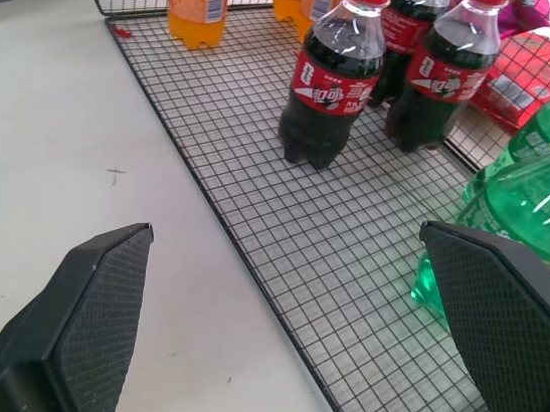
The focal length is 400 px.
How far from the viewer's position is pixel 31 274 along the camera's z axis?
242 millimetres

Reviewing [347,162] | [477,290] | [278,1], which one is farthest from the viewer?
[278,1]

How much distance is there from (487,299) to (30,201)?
0.29 meters

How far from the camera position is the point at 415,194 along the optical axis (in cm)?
36.8

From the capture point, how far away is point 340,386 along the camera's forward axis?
0.25 m

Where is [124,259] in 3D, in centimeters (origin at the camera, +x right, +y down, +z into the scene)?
(-3.2, 1.1, 8.3)

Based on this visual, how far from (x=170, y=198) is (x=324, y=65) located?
15.1cm

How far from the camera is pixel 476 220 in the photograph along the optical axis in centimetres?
23.7

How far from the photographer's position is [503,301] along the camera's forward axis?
7.3 cm

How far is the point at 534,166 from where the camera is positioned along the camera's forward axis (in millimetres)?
224

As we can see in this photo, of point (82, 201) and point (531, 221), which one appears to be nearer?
point (531, 221)

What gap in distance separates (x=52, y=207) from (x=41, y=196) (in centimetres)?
1.3

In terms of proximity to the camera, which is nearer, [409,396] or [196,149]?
[409,396]

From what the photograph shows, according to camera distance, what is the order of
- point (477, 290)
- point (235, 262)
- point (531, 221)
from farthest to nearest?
point (235, 262) > point (531, 221) > point (477, 290)

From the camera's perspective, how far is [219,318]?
25.5 centimetres

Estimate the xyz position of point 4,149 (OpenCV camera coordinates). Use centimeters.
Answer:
(-21.0, -4.4, 29.5)

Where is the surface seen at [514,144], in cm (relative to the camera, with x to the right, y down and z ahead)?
(18.7, -4.9, 31.9)

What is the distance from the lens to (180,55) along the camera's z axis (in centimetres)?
41.9

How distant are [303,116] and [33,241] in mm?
216

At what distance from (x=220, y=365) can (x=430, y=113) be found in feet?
0.92

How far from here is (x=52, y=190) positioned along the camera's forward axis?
28.3 centimetres

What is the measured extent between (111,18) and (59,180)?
0.24 m

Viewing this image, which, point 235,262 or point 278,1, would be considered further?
point 278,1
